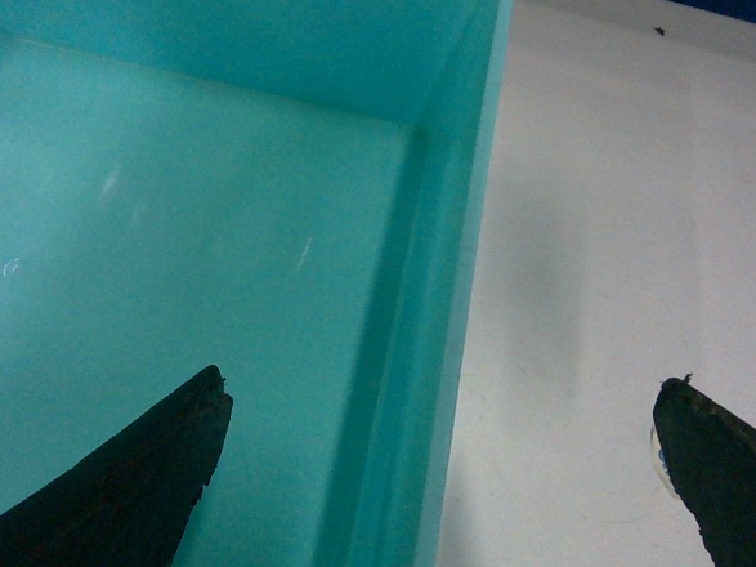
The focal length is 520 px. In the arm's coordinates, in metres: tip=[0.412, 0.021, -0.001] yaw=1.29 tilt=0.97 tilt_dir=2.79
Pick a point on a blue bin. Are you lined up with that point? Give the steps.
Blue bin: pixel (232, 144)
Going straight down, the gripper lands at: (440, 384)
Error right in the image ~ -0.074 m
Error up in the image ~ 0.122 m
Image right, in the arm's axes = (cos(yaw), sin(yaw)) = (cos(1.29), sin(1.29)) = (0.277, 0.961)
Image up, in the arm's axes = (-sin(yaw), cos(yaw)) = (-0.961, 0.277)
Move = error right * image right + error up * image up = -0.074 * (0.277, 0.961) + 0.122 * (-0.961, 0.277) = (-0.138, -0.037) m
Goal = tip + move = (0.412, 0.021) + (-0.138, -0.037) = (0.274, -0.016) m
Distance to move = sqrt((-0.138)**2 + (-0.037)**2) = 0.143 m
Lined up (within 0.02 m)? 0.143 >= 0.02, so no
